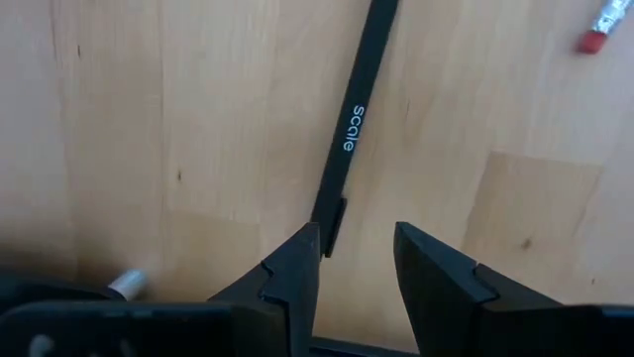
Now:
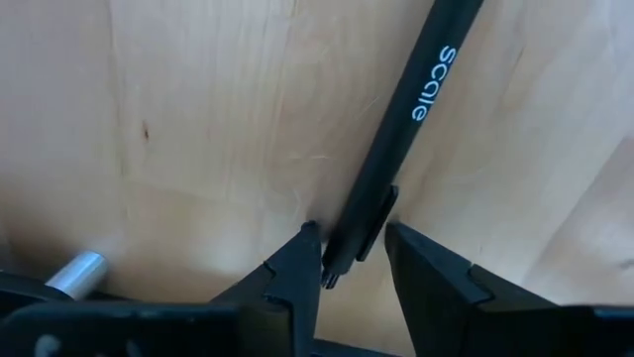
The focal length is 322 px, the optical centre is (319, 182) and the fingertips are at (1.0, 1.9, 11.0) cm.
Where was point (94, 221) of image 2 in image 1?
[141, 245]
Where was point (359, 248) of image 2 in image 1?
[325, 246]
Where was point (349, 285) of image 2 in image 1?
[326, 283]
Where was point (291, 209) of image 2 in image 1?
[279, 222]
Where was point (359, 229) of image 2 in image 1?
[324, 231]
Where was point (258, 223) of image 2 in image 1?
[256, 236]
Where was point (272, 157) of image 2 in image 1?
[264, 184]
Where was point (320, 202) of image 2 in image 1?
[298, 215]
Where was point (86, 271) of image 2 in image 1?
[129, 285]
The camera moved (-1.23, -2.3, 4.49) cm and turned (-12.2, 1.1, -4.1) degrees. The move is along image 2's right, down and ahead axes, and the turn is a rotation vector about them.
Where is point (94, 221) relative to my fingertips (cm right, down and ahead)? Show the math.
Same point in image 1: (141, 245)
Lens distortion: small
Corrected for the turn = (141, 245) rotated by (12.2, -1.1, 4.1) degrees = (134, 163)
Parallax in y = 163 - 221 = -58 px
Pixels from centre = 163 - 182 = -19 px
Depth = (focal length × move down - pixels from centre × move ahead) / parallax = (322 × (-2.3) - (-19) × 4.49) / (-58) = (-740.6 - (-85.31)) / (-58) = -655.29 / (-58) = 11.3 cm
Right of the camera = (x - centre x) × depth / focal length = (94 - 319) × 11.3 / 322 = -7.9 cm
Down from the camera = (y - centre y) × depth / focal length = (221 - 182) × 11.3 / 322 = 1.4 cm
From the fingertips = (right, down, depth) - fingertips = (-7.9, 1.4, 11.3) - (1.0, 1.9, 11.0) = (-8.9, -0.5, 0.3) cm
Between the fingers? no
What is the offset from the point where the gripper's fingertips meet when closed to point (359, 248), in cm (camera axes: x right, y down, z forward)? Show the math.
Same point in image 1: (325, 246)
Lens distortion: small
Corrected for the turn = (325, 246) rotated by (12.2, -1.1, 4.1) degrees = (317, 177)
Parallax in y = 177 - 248 = -71 px
Pixels from centre = 177 - 182 = -5 px
Depth = (focal length × move down - pixels from centre × move ahead) / parallax = (322 × (-2.3) - (-5) × 4.49) / (-71) = (-740.6 - (-22.45)) / (-71) = -718.15 / (-71) = 10.1 cm
Right of the camera = (x - centre x) × depth / focal length = (359 - 319) × 10.1 / 322 = 1.3 cm
Down from the camera = (y - centre y) × depth / focal length = (248 - 182) × 10.1 / 322 = 2.1 cm
From the fingertips = (right, down, depth) - fingertips = (1.3, 2.1, 10.1) - (1.0, 1.9, 11.0) = (0.3, 0.2, -0.9) cm
Between the fingers? yes
